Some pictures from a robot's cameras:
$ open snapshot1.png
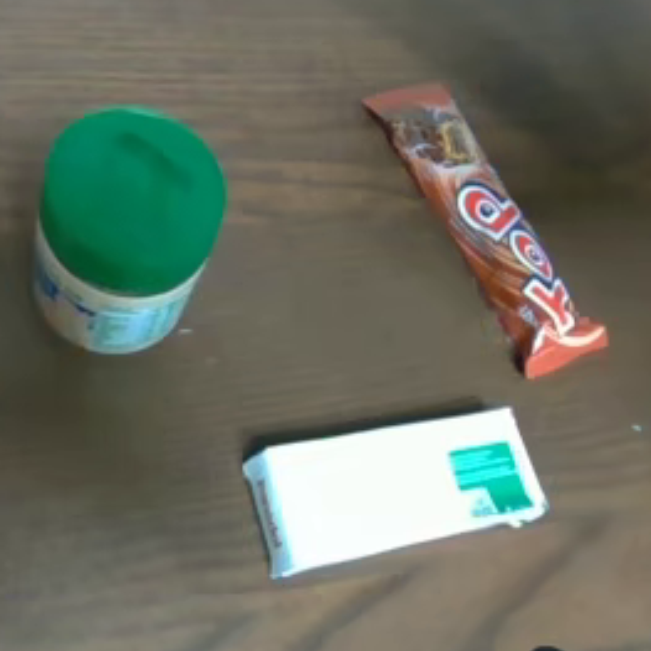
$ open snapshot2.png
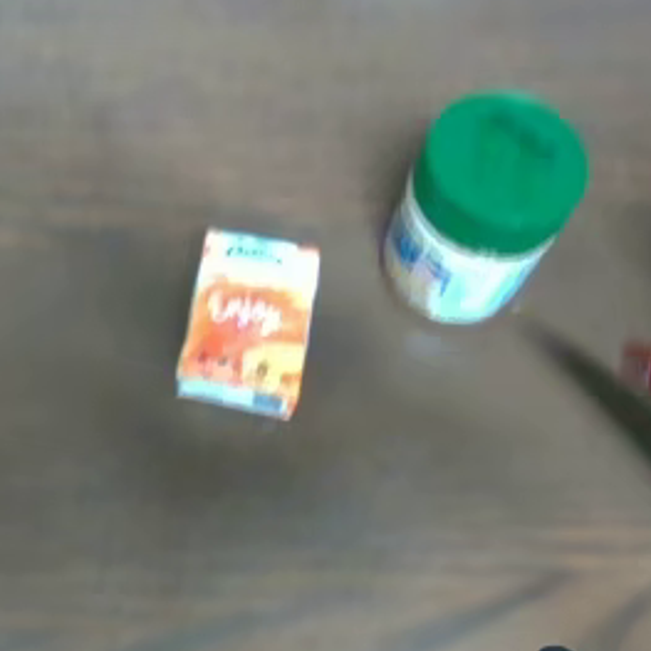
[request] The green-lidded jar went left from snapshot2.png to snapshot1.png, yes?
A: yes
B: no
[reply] A
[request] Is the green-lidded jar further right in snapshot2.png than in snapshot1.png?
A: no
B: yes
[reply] B
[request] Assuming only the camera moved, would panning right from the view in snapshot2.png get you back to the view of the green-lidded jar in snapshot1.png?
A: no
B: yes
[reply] B
